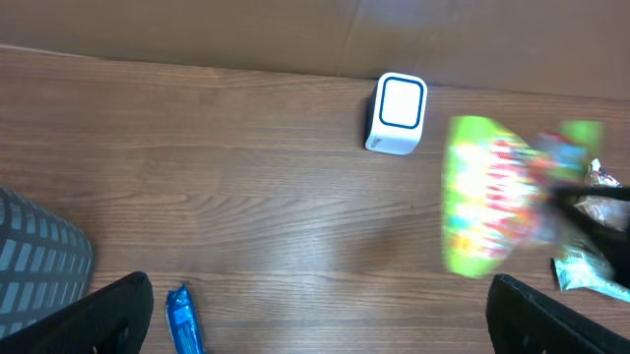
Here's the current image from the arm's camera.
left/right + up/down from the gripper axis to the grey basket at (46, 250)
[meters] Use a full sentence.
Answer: The in-plane displacement from the gripper axis to the grey basket at (46, 250) amounts to 0.285 m left and 0.143 m down.
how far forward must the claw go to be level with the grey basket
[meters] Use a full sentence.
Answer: The forward distance from the fingertips along the approach axis to the grey basket is 0.193 m.
